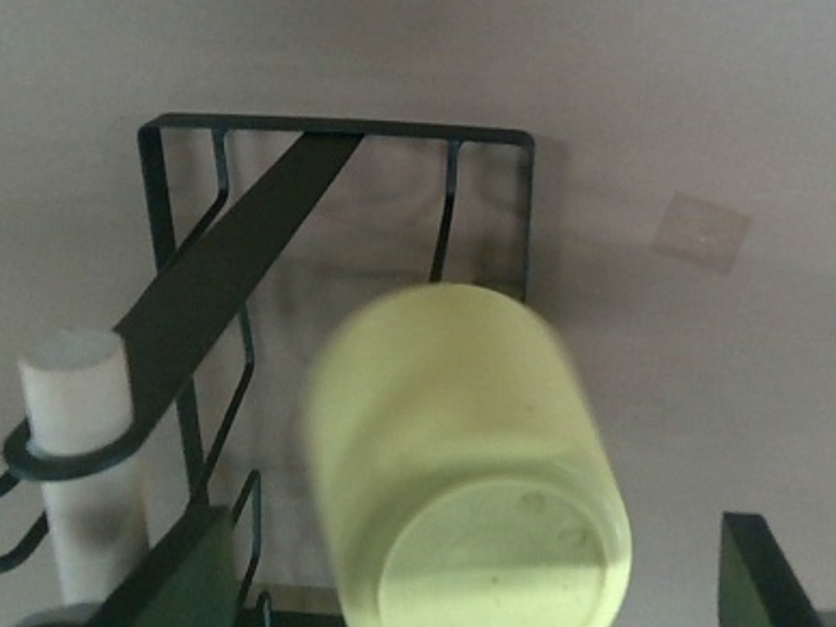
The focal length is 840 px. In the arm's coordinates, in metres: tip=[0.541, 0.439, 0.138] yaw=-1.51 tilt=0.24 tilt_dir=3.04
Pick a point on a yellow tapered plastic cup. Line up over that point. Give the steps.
Yellow tapered plastic cup: at (470, 494)
Where the gripper would land: (484, 530)
Offset right in the picture ≈ -0.002 m
Offset up in the picture ≈ 0.009 m
Picture right, in the arm's axes = (cos(yaw), sin(yaw)) = (cos(-1.51), sin(-1.51)) = (0.061, -0.998)
Picture up, in the arm's axes = (-sin(yaw), cos(yaw)) = (0.998, 0.061)
Move = offset right · picture right + offset up · picture up = -0.002 · (0.061, -0.998) + 0.009 · (0.998, 0.061) = (0.009, 0.003) m
Target = tip + move = (0.541, 0.439) + (0.009, 0.003) = (0.550, 0.442) m
Length of the move = √(0.009² + 0.003²) = 0.009 m
Already lined up (within 0.02 m)? 0.009 < 0.02, so yes
